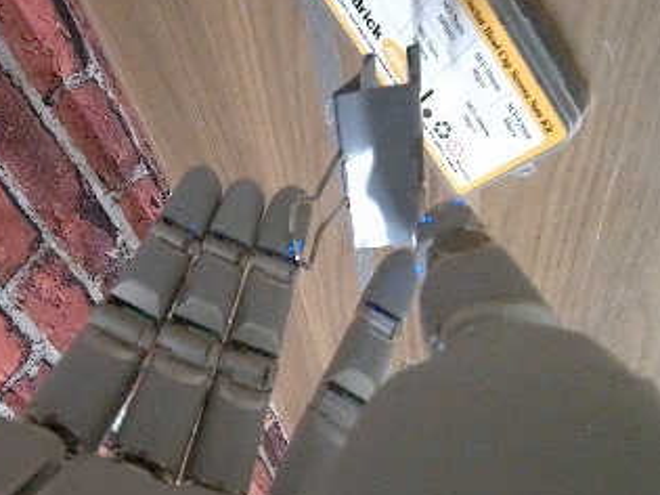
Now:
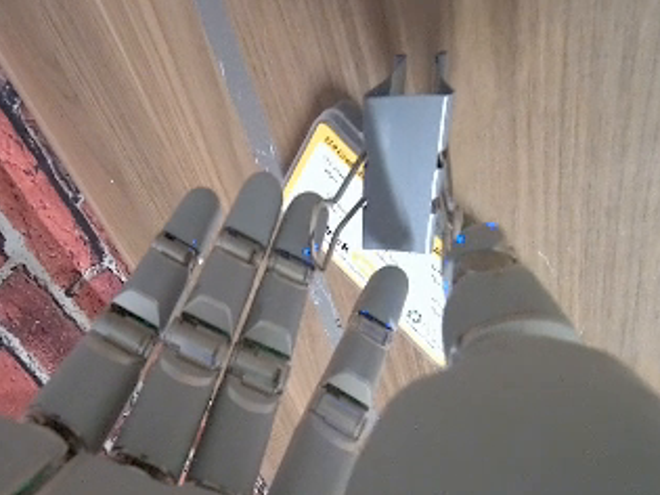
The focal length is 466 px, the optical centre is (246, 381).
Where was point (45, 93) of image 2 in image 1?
out of view
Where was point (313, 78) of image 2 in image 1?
out of view
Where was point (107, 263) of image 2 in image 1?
[93, 72]
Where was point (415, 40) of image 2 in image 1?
out of view
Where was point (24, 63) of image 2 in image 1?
out of view
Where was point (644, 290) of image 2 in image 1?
out of view
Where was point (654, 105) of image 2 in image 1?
out of view
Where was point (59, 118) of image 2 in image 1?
out of view
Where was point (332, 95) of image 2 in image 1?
out of view
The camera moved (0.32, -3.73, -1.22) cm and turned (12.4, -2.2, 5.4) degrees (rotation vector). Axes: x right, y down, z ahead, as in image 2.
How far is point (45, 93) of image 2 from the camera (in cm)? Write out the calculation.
In image 1: out of view, so can't triangulate
Estimated depth ≈ 36.4 cm
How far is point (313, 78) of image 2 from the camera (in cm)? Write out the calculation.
In image 1: out of view, so can't triangulate
Estimated depth ≈ 21.2 cm
